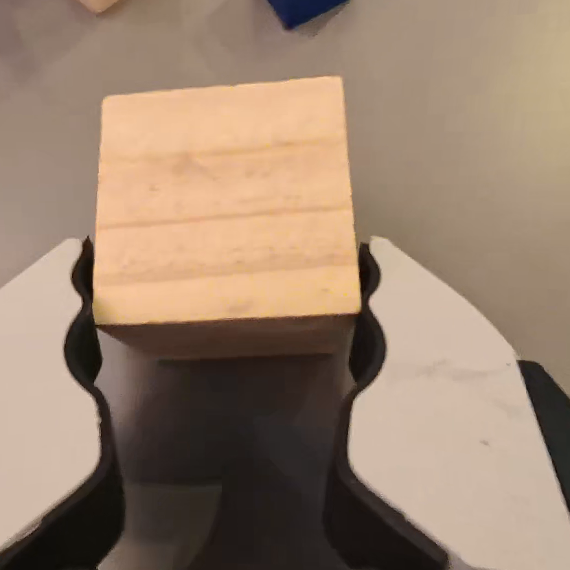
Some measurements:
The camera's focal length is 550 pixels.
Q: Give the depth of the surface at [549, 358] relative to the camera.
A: Approximately 152 mm
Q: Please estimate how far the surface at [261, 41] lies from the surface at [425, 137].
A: Approximately 60 mm
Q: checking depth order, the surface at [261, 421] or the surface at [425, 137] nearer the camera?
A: The surface at [261, 421]
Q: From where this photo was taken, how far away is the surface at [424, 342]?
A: Approximately 96 mm
